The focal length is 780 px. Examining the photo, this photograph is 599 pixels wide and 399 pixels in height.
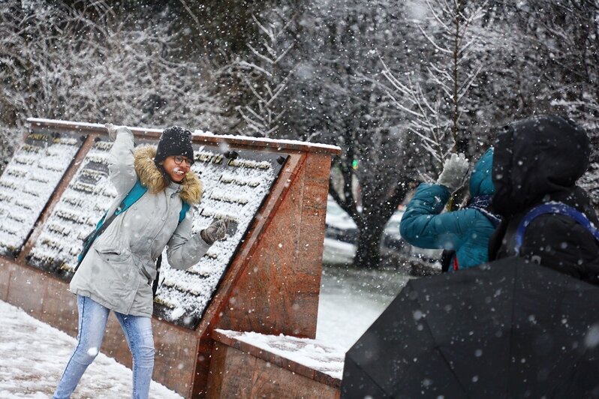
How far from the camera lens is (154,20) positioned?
72.5ft

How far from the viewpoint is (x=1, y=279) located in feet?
28.5

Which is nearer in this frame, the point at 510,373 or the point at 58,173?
the point at 510,373

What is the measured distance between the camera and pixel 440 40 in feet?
64.3

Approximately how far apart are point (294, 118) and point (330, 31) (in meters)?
2.95

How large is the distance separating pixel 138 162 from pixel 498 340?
3019mm

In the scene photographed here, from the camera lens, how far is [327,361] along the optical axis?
5.13 meters

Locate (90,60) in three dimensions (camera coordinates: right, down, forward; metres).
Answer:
(-4.87, -3.25, 18.25)

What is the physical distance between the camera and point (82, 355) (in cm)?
452

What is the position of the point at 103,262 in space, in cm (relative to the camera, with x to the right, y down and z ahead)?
(-116, 37, 462)

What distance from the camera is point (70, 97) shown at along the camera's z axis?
1722cm

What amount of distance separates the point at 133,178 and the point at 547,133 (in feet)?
9.17

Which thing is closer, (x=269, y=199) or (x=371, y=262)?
(x=269, y=199)

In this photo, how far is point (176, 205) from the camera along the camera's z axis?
4789 millimetres

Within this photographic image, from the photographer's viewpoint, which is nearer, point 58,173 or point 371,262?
point 58,173

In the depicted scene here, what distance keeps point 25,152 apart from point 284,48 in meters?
14.2

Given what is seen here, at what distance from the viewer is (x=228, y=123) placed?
21094 mm

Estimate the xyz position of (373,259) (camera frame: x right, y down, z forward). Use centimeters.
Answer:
(237, 194, 2509)

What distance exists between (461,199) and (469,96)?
30.5 ft

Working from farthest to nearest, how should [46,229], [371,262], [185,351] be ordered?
[371,262] > [46,229] > [185,351]

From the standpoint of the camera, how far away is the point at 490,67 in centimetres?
1664

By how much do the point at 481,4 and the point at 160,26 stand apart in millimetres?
9247

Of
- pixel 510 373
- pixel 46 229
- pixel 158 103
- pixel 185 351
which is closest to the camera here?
pixel 510 373
